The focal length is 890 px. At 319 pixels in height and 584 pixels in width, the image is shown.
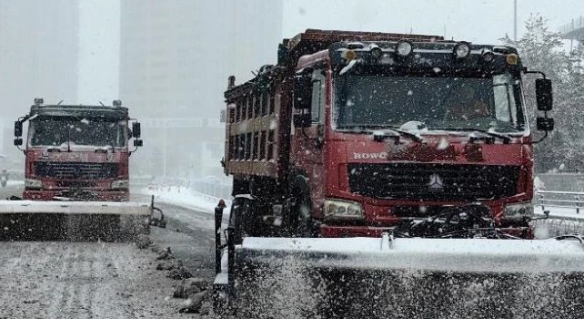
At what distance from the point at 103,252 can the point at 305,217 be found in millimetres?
6476

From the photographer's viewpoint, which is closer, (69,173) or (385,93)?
(385,93)

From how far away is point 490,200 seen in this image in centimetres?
794

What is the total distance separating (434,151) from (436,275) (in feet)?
6.28

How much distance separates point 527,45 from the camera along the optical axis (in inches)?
2430

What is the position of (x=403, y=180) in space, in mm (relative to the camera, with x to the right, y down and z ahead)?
(970, 186, 7802)

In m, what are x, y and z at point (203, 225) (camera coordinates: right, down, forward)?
(-2.25, 1.67, 22.61)

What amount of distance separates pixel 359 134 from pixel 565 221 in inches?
945

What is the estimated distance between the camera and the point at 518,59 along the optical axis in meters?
8.63

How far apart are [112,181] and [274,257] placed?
13081mm

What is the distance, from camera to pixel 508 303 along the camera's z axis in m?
6.23

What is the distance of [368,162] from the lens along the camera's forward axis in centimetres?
784

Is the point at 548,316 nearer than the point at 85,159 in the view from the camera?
Yes

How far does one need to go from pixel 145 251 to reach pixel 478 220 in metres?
8.12

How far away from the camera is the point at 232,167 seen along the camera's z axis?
1287cm

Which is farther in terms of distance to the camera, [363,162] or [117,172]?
[117,172]

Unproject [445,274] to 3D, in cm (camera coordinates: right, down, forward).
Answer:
(105, 79, 615)

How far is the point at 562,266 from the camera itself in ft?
20.3

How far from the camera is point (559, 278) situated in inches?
244

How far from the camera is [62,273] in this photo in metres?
11.2

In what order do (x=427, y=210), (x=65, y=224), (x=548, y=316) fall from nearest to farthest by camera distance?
1. (x=548, y=316)
2. (x=427, y=210)
3. (x=65, y=224)

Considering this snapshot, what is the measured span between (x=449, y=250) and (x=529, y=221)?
2279mm

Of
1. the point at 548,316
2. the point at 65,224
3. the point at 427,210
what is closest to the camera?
the point at 548,316
